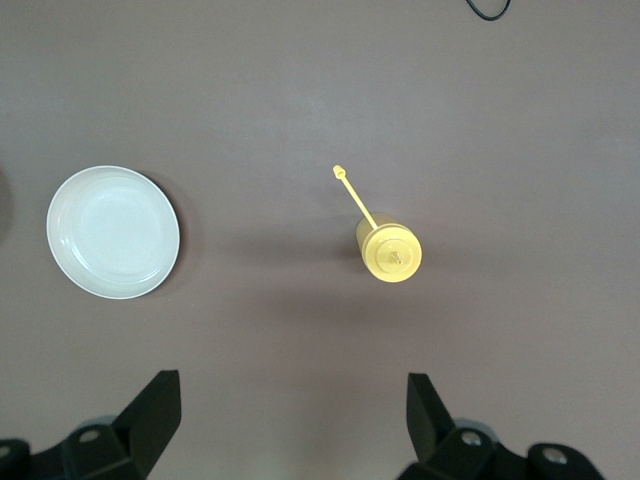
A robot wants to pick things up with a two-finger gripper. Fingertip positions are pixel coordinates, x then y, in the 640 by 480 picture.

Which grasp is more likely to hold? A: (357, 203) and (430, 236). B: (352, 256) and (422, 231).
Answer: B

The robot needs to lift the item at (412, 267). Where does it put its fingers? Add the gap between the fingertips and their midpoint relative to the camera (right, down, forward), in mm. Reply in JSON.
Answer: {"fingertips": [[353, 220], [425, 254]], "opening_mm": 89, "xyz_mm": [75, -5, 432]}

